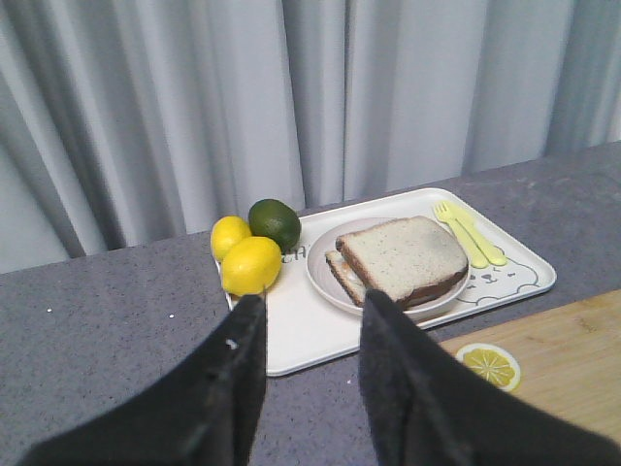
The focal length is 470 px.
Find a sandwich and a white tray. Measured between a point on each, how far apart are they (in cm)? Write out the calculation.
Sandwich: pixel (410, 259), depth ≈ 54.5 cm
White tray: pixel (311, 332), depth ≈ 51.8 cm
Offset across the image ≈ 13.7 cm
Depth offset = 54.5 − 51.8 = 2.7 cm
Total distance = √(offset across the image² + depth offset²) = √(13.7² + 2.7²) = 14.0 cm
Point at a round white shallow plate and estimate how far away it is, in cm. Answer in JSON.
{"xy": [324, 282], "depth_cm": 58.9}
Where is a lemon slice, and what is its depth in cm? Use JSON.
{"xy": [490, 361], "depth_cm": 44.7}
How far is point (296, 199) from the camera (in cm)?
74.7
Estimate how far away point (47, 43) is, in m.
0.576
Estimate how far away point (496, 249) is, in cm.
61.9
